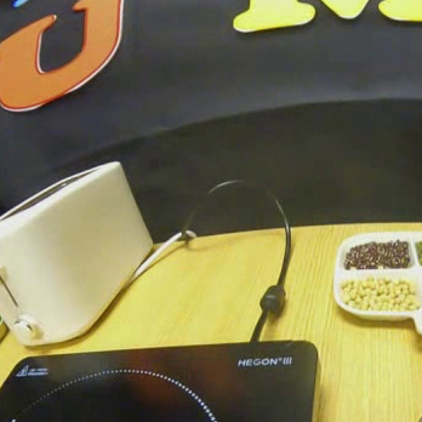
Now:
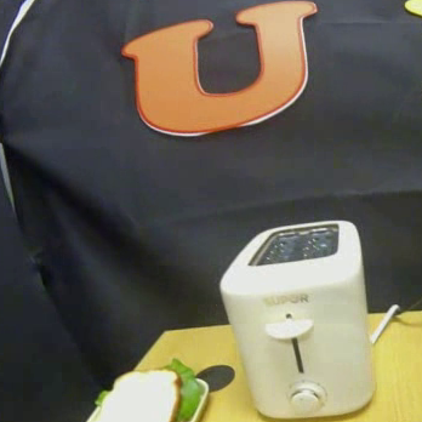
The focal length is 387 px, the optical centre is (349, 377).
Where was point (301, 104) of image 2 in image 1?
[114, 63]
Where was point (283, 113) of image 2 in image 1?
[99, 74]
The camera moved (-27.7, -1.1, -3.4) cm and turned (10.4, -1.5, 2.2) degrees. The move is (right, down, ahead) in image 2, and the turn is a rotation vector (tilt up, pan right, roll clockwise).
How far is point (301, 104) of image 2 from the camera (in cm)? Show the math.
In image 1: (114, 63)
Lens distortion: too large to triangulate
Depth by eye ≈ 41.1 cm
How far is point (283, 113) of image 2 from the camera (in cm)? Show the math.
In image 1: (99, 74)
Lens distortion: too large to triangulate
Depth by eye ≈ 41.6 cm
